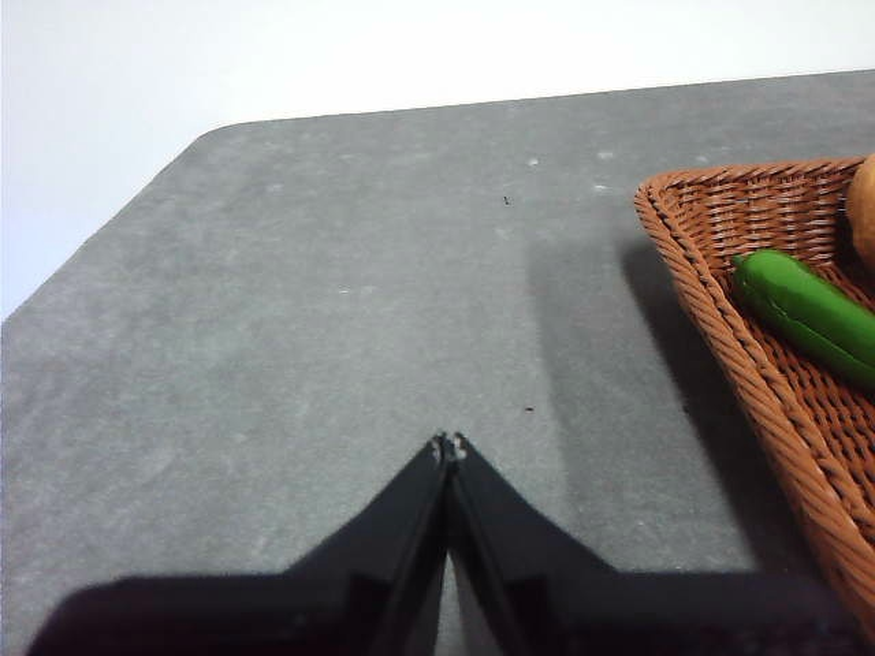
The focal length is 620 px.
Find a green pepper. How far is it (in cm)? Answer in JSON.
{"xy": [795, 301], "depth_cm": 29.5}
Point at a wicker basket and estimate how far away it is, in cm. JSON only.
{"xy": [703, 215], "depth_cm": 36.4}
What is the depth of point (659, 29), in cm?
68.0
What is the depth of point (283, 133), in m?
0.704
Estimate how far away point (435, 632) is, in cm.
11.4
